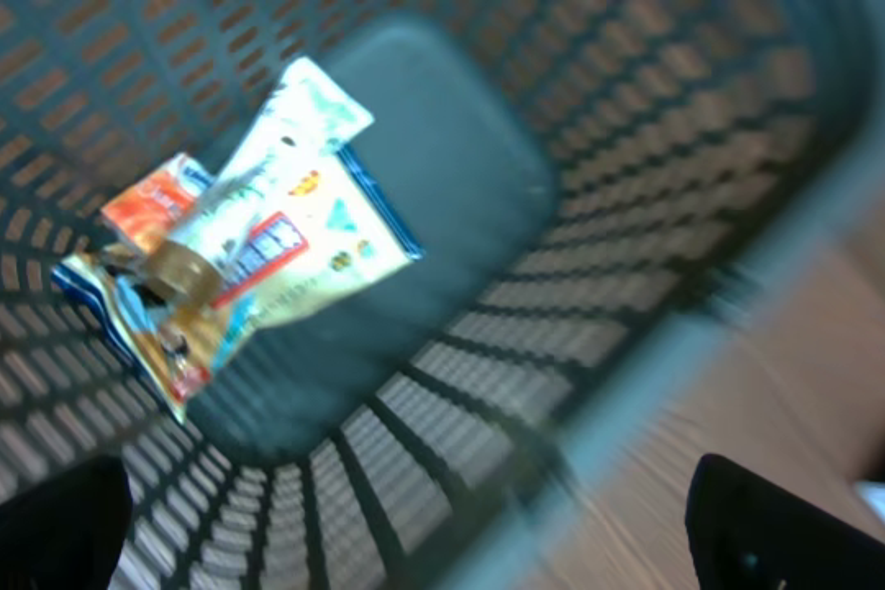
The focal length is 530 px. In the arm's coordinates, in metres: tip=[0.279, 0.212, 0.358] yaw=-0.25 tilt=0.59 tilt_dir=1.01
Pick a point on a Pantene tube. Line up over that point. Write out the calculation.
Pantene tube: pixel (310, 117)
Spot straight below the gripper: (311, 382)
Offset right in the image ~ -0.007 m
Offset up in the image ~ 0.200 m
Image right, in the arm's axes = (cos(yaw), sin(yaw)) = (cos(-0.25), sin(-0.25)) = (0.969, -0.247)
Image up, in the arm's axes = (-sin(yaw), cos(yaw)) = (0.247, 0.969)
Move = offset right * image right + offset up * image up = -0.007 * (0.969, -0.247) + 0.200 * (0.247, 0.969) = (0.043, 0.196) m
Target = tip + move = (0.279, 0.212) + (0.043, 0.196) = (0.322, 0.408) m
Length of the move = sqrt(0.043**2 + 0.196**2) = 0.201 m
Lined up to begin with (within 0.02 m)? 0.201 >= 0.02, so no
